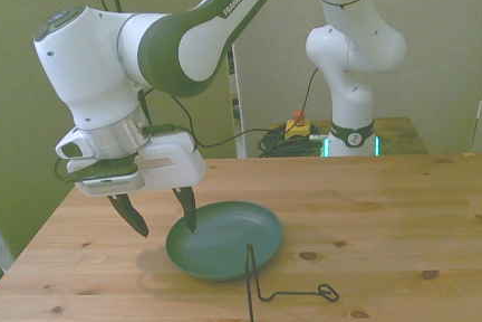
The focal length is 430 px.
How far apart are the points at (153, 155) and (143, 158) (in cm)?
1.8
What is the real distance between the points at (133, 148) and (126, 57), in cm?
11.7
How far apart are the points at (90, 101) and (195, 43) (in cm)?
15.0
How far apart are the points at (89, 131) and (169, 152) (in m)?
0.102
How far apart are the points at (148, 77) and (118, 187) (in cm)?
19.6
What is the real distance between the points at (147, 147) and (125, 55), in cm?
12.1
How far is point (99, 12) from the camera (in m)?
0.533
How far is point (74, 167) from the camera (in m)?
0.631
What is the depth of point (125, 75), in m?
0.569
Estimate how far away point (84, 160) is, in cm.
61.1
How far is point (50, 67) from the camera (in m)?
0.511
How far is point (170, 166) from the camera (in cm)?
61.1
